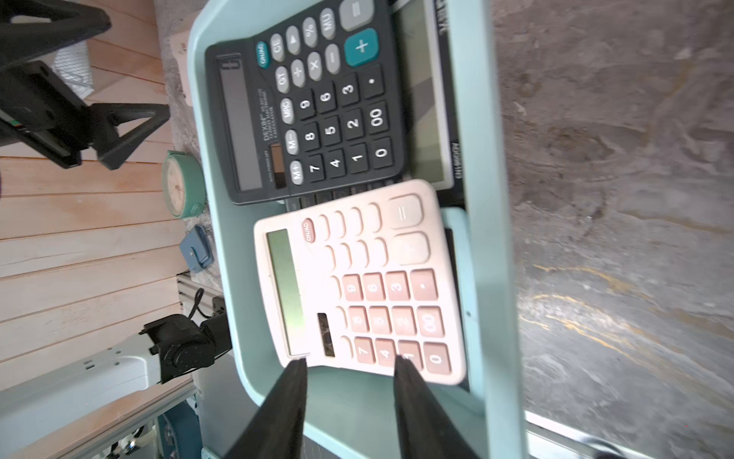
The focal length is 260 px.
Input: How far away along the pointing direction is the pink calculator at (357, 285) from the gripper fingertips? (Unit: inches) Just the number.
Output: 3.2
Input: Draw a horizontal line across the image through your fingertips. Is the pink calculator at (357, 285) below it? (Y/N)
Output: N.
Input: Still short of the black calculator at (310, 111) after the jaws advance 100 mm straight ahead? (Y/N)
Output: Y.
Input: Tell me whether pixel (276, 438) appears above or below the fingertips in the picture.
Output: Below.
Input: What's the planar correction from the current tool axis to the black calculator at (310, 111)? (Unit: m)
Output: 0.032 to the left, then 0.074 up
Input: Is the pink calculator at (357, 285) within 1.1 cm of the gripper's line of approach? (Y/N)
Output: N.
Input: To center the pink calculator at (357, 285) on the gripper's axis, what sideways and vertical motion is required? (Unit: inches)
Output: 0.1 to the right, then 1.1 down
